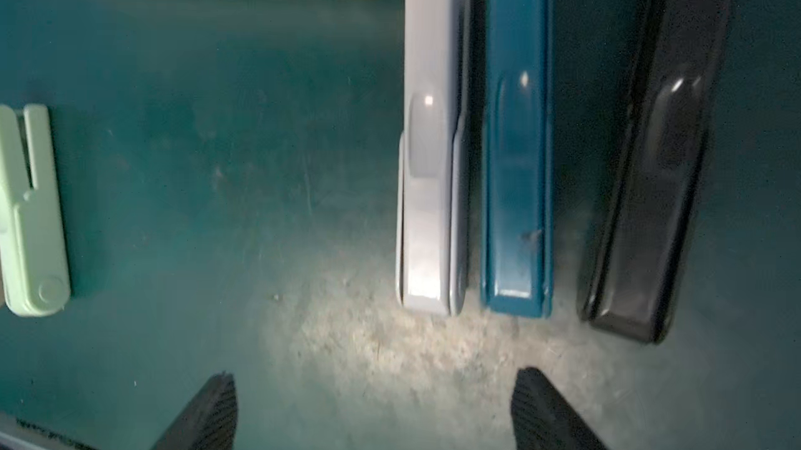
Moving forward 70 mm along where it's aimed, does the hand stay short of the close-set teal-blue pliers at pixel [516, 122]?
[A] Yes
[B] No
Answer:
A
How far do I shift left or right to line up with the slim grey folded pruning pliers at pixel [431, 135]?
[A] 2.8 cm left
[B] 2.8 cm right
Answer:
B
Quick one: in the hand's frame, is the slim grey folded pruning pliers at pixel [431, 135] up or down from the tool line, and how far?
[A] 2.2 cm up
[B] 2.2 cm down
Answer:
A
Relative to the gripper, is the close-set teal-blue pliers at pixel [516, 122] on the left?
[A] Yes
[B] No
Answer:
B
